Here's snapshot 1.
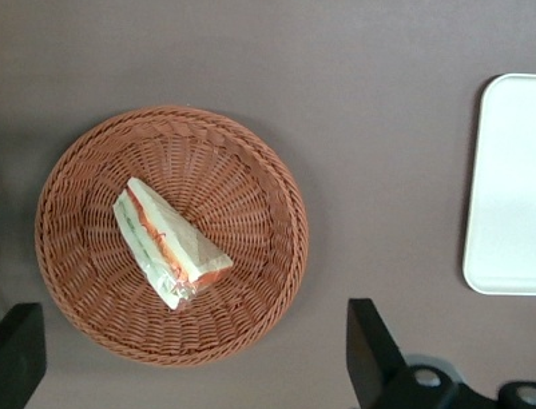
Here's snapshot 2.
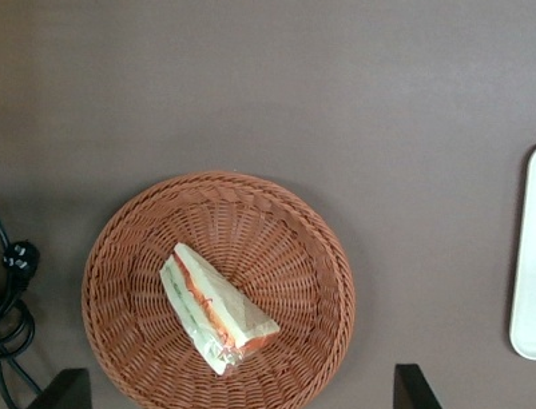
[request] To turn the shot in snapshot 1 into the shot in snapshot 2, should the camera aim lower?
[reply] No
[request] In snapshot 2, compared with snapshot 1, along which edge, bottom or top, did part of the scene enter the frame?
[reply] Top
